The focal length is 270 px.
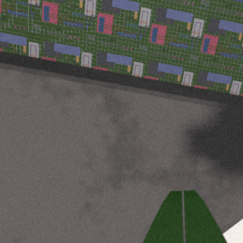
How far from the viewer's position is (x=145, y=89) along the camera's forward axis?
0.13 metres

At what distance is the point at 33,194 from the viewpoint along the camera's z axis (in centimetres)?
15.9

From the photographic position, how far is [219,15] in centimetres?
72.3

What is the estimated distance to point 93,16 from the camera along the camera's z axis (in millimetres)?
799

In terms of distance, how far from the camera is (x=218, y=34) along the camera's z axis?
74.1 centimetres

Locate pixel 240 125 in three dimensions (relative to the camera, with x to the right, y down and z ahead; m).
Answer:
(0.058, 0.002, 0.123)

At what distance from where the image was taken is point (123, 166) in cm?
14.3

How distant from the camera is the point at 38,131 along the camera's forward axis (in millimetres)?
144

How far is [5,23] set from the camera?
2.818 feet

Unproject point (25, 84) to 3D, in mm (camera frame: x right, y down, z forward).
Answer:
(-42, -17, 137)

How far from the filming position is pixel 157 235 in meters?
0.09
